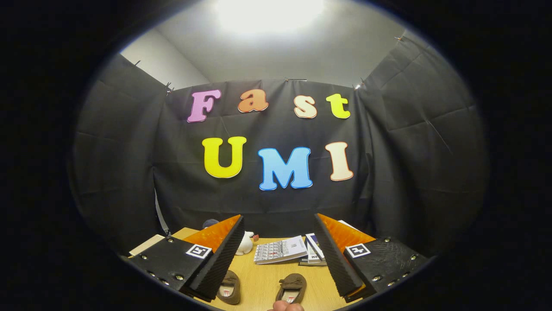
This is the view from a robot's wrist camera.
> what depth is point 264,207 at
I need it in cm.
89.4
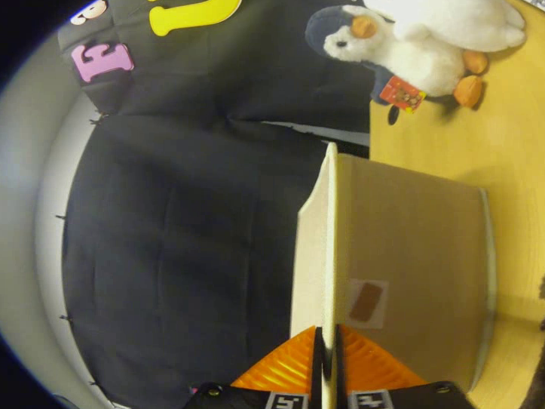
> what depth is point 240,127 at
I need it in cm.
100.3
